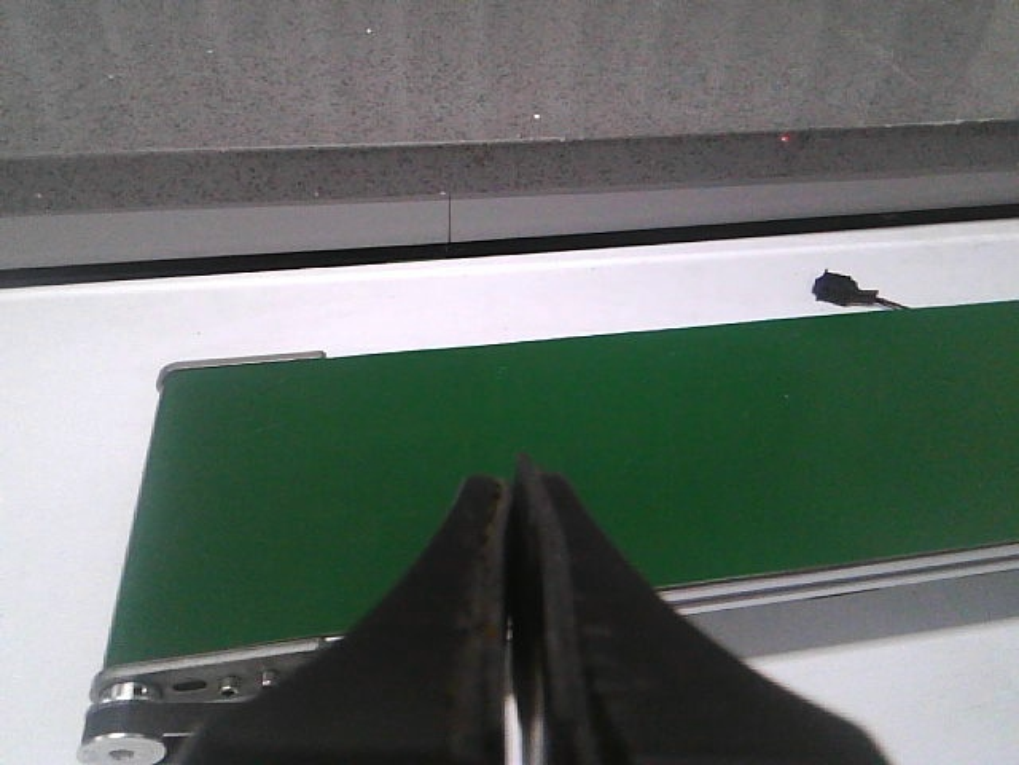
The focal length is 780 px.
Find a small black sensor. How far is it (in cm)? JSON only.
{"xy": [836, 287], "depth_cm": 56.0}
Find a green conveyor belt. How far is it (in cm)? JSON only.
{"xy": [637, 432], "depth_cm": 36.8}
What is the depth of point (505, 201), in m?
0.562
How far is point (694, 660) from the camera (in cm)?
7.0
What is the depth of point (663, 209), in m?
0.592
